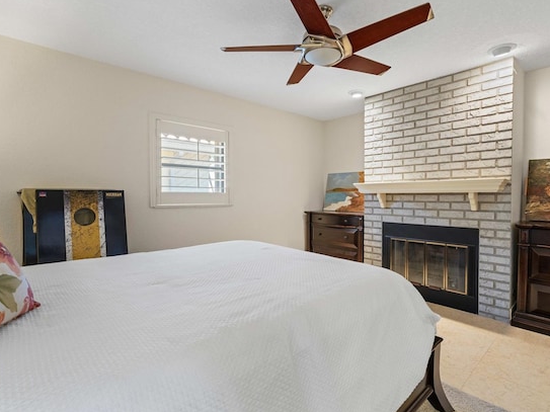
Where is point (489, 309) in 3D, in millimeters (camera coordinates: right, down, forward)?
(2043, 980, 2610)

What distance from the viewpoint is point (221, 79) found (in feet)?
10.0

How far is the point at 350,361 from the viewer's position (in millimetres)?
1008

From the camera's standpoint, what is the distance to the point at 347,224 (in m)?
3.87

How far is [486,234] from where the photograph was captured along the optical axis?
8.59 ft

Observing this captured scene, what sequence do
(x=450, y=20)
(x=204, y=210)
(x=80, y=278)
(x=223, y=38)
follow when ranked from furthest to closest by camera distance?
(x=204, y=210) → (x=223, y=38) → (x=450, y=20) → (x=80, y=278)

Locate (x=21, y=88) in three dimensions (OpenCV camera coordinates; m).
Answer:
(-2.01, -0.94, 2.42)

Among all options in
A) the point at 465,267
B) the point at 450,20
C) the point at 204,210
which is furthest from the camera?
the point at 204,210

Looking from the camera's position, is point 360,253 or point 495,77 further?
point 360,253

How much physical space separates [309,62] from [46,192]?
229cm

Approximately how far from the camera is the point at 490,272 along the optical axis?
2.60m

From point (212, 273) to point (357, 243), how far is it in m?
2.67

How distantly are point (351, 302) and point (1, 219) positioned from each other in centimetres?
274

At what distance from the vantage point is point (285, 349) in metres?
0.87

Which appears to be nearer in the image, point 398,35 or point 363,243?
point 398,35

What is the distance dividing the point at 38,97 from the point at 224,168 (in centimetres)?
178

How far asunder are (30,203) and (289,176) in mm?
2891

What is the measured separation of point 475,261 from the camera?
2693 mm

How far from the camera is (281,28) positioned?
6.93ft

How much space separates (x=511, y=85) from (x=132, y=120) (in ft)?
11.7

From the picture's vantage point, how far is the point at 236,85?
3.22 m

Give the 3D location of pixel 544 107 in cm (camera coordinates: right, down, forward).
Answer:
(266, -97, 265)
